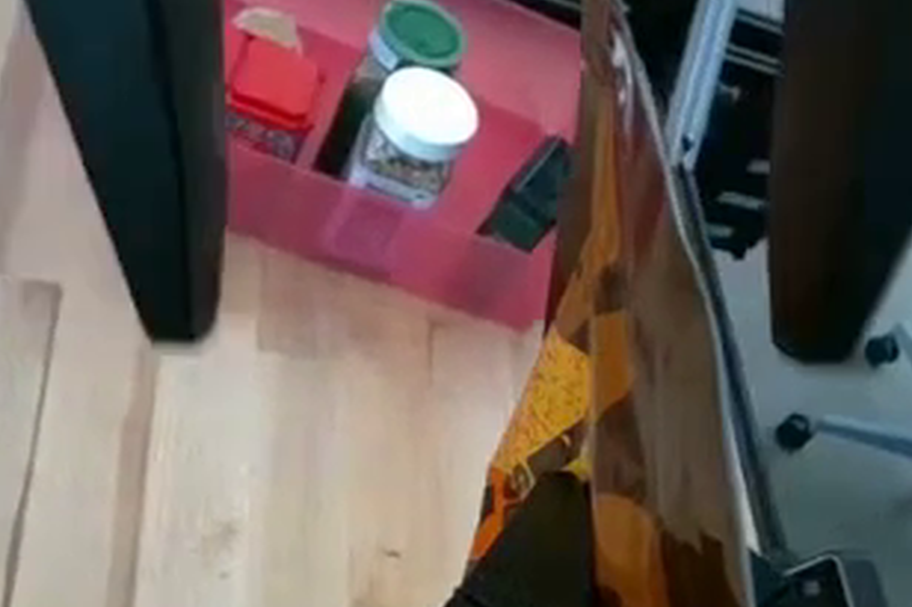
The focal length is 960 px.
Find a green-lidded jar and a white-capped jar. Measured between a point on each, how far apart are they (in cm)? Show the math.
Green-lidded jar: pixel (416, 37), depth ≈ 45.1 cm
White-capped jar: pixel (416, 134), depth ≈ 41.9 cm
Gap across the image ≈ 5.3 cm
Depth gap = 45.1 - 41.9 = 3.2 cm
Total distance = sqrt(gap across the image^2 + depth gap^2) = sqrt(5.3^2 + 3.2^2) = 6.2 cm
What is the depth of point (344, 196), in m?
0.446
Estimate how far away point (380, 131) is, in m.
0.424
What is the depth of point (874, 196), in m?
0.083
